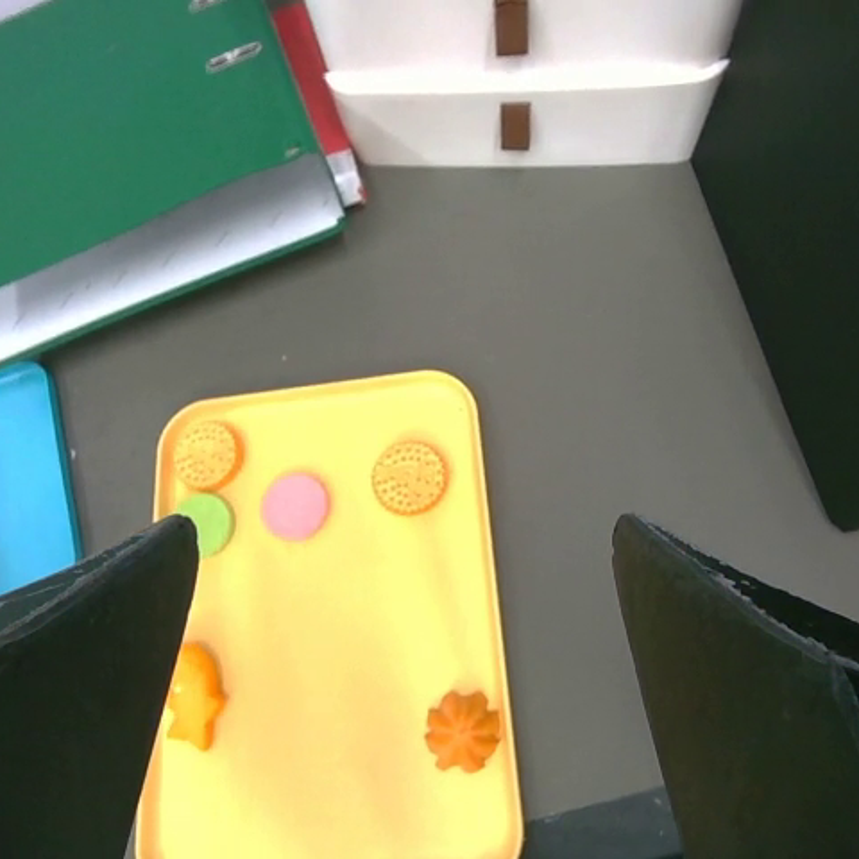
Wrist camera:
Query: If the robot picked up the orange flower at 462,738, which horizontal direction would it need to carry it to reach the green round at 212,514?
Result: left
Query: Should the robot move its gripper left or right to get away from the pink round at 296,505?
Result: right
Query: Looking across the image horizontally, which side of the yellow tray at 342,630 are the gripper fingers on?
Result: right
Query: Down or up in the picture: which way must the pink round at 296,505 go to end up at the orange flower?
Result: down
